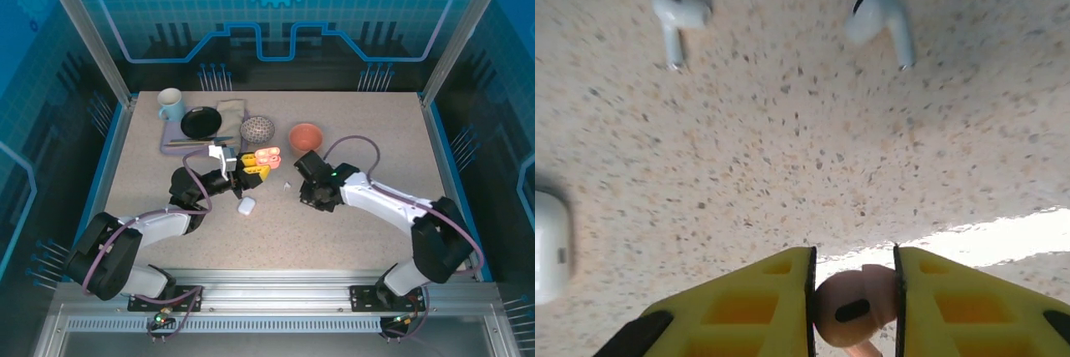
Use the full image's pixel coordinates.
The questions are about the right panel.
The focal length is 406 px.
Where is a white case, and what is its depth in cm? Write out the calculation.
Pixel: (539, 257)
Endpoints: (544, 192), (544, 302)
Size in pixels = 302 − 192 = 110 px
Physical size ≈ 5.6 cm
Depth = focal length × physical size / size in pixels = 406 × 5.6 / 110 = 20.7 cm
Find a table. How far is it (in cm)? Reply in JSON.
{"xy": [981, 125], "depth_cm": 15.2}
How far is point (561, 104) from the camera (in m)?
0.197
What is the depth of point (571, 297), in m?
0.219
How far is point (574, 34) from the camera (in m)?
0.187
